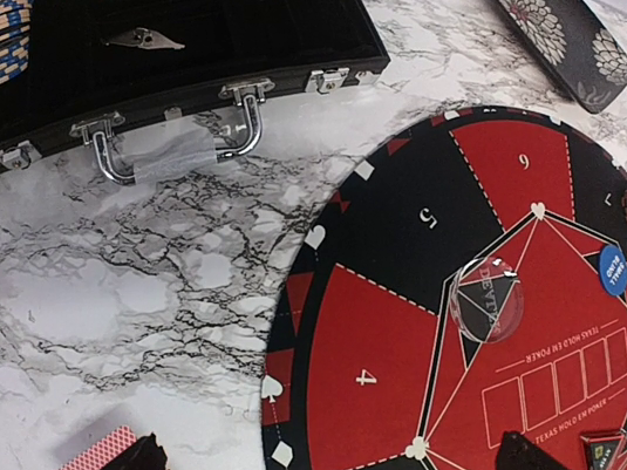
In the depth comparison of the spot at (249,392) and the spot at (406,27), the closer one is the spot at (249,392).
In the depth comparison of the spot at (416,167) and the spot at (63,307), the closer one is the spot at (63,307).
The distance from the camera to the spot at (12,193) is 21.2 centimetres.
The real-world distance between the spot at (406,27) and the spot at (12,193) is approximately 33.4 centimetres.
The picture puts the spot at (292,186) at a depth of 25.2 centimetres.
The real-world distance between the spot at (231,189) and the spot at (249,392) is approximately 12.3 centimetres.
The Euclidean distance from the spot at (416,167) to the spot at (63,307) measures 25.1 centimetres.
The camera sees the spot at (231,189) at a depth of 24.3 centimetres.
